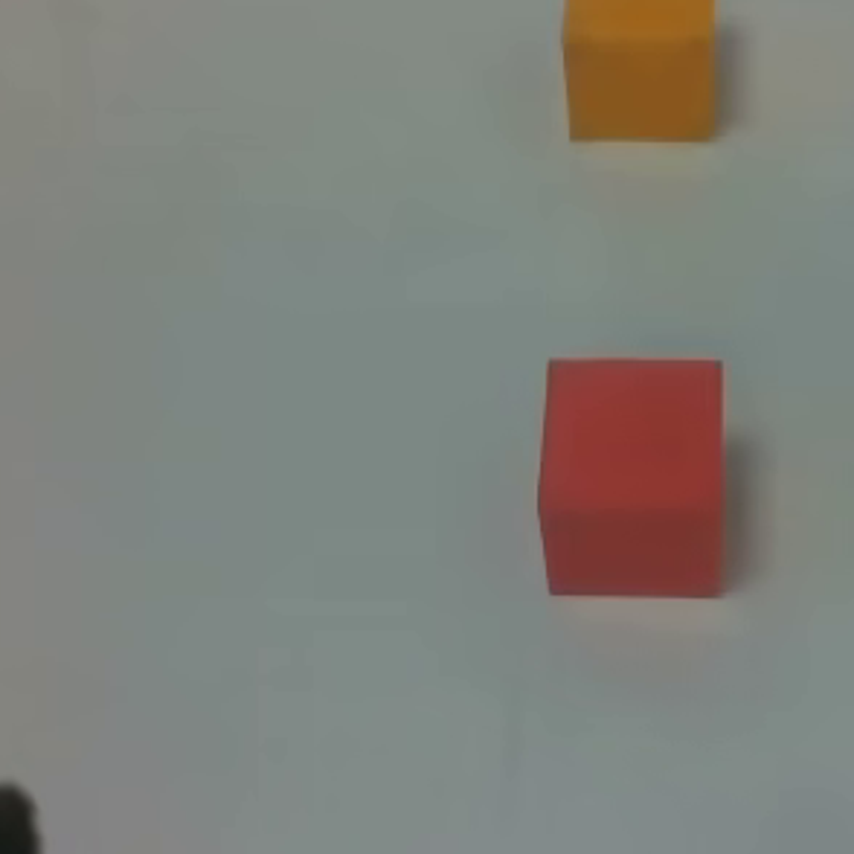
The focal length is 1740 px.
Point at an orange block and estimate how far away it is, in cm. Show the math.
Position in the image: (640, 39)
Opposite edges: (564, 40), (716, 40)
Apparent size = 716 - 564 = 152 px
Real size ≈ 4.1 cm
Depth = focal length * real size / apparent size = 1740 * 4.1 / 152 = 46.9 cm
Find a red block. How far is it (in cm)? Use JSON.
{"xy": [634, 477], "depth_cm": 38.8}
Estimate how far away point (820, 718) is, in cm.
39.5
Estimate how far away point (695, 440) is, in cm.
39.3
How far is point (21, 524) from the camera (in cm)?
43.4
